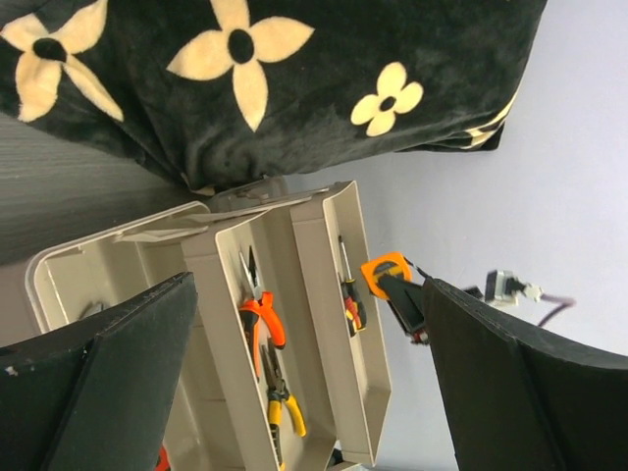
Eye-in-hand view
Prompt: How big is the sideways gap from the hand to the beige tray at pixel 321,257, and which way?
Response: Right by 1.0 cm.

Prompt: Tool tip moves 30 cm along its heading. Still short of the beige tray at pixel 321,257 afterwards?
(A) No (B) Yes
Response: A

Prompt: Give the along-axis distance from the fingertip plane to the screwdriver tray at pixel 335,372.
(A) 10.2 cm (B) 3.5 cm (C) 6.0 cm
Response: A

Prompt: Should the end effector go left or right so it's aligned with the screwdriver tray at pixel 335,372?
(A) left (B) right
Response: B

